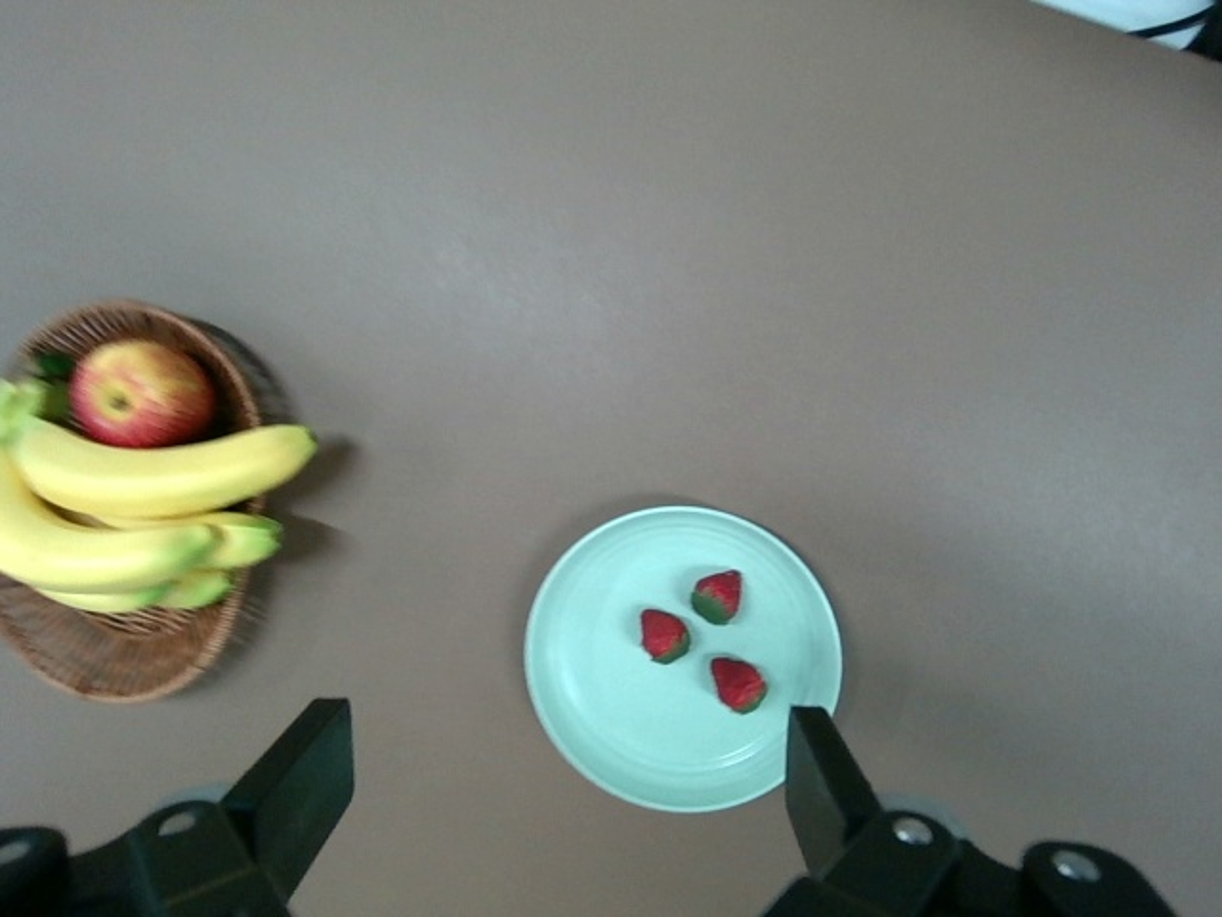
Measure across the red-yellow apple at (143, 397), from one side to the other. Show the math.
Real size ≈ 6.6 cm
Opposite edges: (143, 341), (143, 447)
Size in the image = 447 - 341 = 106 px
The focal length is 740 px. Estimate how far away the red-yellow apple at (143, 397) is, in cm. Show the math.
Distance = focal length * real size / size in the image = 740 * 6.6 / 106 = 46.1 cm
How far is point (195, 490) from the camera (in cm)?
44.2
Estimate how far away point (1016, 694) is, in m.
0.47
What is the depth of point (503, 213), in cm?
48.2
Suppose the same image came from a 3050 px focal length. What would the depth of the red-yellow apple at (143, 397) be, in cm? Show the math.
Distance = focal length * real size / size in the image = 3050 * 6.6 / 106 = 189.9 cm
